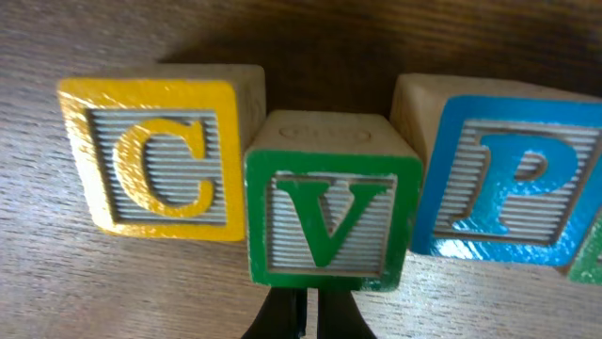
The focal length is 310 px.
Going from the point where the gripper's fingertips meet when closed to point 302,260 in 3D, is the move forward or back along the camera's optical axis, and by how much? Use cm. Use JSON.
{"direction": "back", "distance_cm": 3.6}

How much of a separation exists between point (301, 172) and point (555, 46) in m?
0.069

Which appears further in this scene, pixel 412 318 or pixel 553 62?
pixel 412 318

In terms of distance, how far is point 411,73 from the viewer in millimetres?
74

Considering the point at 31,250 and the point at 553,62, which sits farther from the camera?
the point at 31,250

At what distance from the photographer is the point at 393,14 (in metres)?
0.070

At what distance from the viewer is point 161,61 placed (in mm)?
76

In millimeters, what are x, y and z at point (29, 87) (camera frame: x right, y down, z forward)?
(-72, -22, 80)

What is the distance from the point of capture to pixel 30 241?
100mm

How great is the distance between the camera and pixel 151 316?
0.111 m

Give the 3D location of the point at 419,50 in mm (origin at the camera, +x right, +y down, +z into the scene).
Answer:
(28, -28, 72)

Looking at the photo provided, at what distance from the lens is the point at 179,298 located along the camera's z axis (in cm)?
10.7

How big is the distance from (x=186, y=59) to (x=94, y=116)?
31 millimetres

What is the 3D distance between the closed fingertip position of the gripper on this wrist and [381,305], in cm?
3.3

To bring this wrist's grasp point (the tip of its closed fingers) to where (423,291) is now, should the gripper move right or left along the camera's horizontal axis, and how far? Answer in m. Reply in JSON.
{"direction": "right", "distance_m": 0.042}

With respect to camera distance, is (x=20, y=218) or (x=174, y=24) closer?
(x=174, y=24)

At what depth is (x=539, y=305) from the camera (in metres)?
0.101

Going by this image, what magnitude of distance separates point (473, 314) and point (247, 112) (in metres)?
0.104

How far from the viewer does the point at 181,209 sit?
2.22 inches

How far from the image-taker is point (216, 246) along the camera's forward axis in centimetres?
9.8

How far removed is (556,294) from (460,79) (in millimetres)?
84

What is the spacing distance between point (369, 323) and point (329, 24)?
0.098 metres

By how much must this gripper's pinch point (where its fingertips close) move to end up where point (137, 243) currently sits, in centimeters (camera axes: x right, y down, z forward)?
(-5.2, -1.0, 0.3)

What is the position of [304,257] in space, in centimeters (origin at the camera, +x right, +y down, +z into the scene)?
(0.1, 1.7, 5.8)

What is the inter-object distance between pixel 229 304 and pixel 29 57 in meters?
0.093
